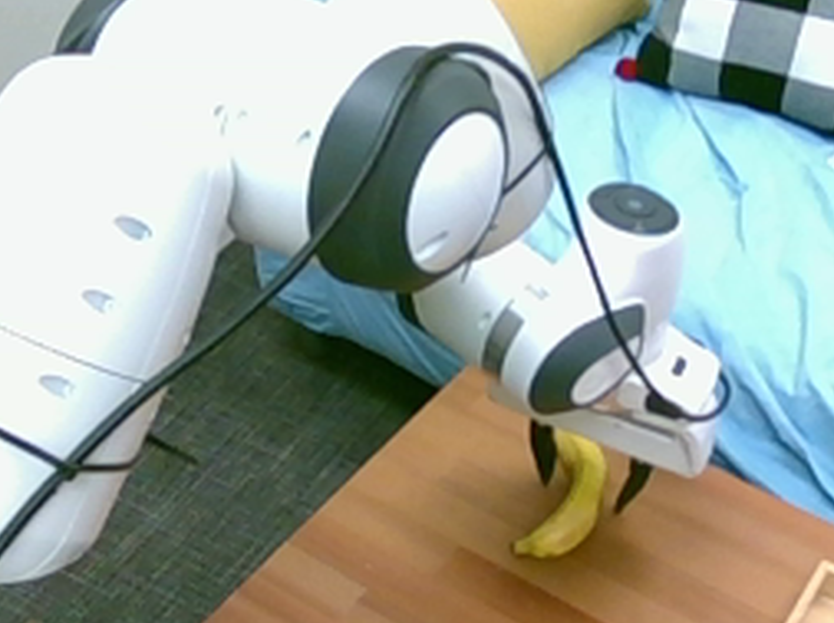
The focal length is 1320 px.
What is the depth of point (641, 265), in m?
0.940
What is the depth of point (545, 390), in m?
0.936
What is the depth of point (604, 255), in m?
0.938
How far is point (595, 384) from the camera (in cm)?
93.5
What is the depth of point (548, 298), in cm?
94.2
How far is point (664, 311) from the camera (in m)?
0.993
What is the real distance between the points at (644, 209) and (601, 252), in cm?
5.1
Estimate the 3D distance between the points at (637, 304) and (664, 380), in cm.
11.1
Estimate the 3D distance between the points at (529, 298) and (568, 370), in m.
0.062
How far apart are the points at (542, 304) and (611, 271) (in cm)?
5.4
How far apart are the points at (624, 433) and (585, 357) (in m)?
0.214
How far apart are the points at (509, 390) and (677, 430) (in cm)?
19.9
